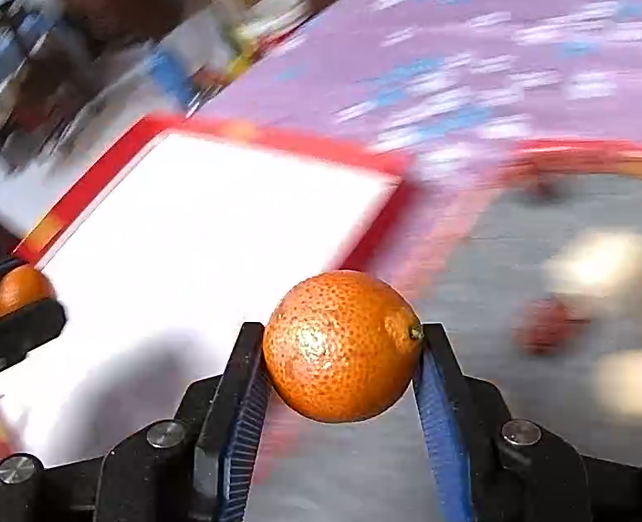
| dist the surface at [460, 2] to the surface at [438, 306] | 30.8 centimeters |
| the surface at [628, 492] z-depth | 6.5 centimeters |
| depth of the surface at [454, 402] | 8.9 centimeters |
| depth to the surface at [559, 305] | 17.8 centimeters |
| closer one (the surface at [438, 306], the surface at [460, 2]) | the surface at [438, 306] |
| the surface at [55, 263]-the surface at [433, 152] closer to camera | the surface at [433, 152] |
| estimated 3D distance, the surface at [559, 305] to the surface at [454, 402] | 11.1 centimeters |
